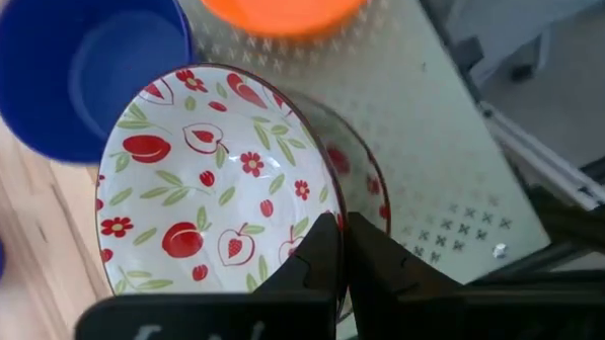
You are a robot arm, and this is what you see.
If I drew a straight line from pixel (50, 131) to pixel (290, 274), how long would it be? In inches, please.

roughly 8.3 inches

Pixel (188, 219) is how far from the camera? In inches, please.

roughly 6.2 inches

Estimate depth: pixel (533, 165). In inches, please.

roughly 11.1 inches

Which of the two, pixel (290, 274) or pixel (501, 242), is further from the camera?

pixel (501, 242)

